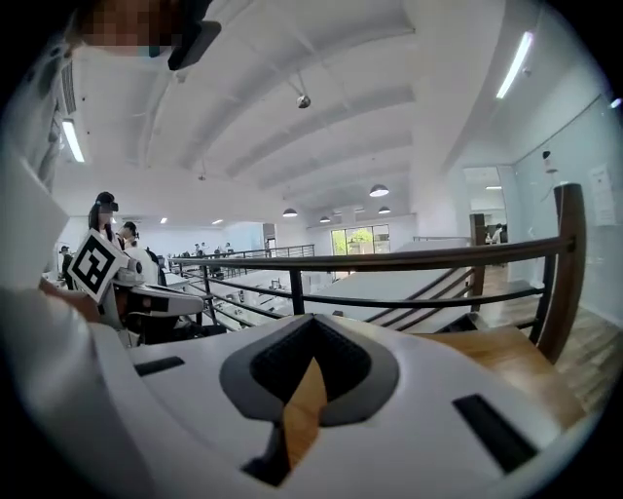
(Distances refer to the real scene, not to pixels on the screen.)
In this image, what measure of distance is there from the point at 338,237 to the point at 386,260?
5.724 metres

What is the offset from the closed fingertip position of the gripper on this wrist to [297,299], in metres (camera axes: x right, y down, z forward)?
(-0.100, 0.293, 0.758)

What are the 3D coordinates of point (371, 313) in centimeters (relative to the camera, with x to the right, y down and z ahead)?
(90.4, 111.7, 212.6)

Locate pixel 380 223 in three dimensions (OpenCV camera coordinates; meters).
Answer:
(2.653, -0.807, 5.626)

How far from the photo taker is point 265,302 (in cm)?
531.9

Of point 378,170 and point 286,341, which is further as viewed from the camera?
point 378,170

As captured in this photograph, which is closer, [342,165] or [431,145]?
[431,145]

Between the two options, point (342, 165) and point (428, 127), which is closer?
point (428, 127)

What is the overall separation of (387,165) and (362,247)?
10.668 feet

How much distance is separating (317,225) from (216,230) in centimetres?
429.6

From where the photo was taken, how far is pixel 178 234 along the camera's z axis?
4176 mm

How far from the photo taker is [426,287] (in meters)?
1.710

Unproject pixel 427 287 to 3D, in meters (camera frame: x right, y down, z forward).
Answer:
(1.582, 0.623, 1.706)

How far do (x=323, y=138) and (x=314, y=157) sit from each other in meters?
0.819

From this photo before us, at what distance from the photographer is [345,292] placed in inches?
90.85

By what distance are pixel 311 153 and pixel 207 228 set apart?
4.636 metres

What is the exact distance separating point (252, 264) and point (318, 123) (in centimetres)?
363.8

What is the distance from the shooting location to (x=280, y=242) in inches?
232.62

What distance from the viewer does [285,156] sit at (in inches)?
161.04

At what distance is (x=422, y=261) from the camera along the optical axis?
1.692 feet

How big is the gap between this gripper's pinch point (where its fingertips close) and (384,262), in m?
0.575

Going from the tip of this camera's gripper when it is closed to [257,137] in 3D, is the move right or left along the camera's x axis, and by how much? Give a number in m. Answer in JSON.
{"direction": "left", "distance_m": 1.489}

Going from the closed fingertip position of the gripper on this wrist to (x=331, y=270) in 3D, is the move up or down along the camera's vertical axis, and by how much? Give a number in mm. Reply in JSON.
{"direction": "down", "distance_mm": 81}

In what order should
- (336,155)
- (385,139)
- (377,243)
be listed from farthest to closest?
(377,243) → (336,155) → (385,139)

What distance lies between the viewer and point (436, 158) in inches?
85.27

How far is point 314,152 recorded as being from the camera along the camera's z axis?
4.002 m

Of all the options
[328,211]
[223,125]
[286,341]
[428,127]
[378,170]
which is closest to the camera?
[286,341]
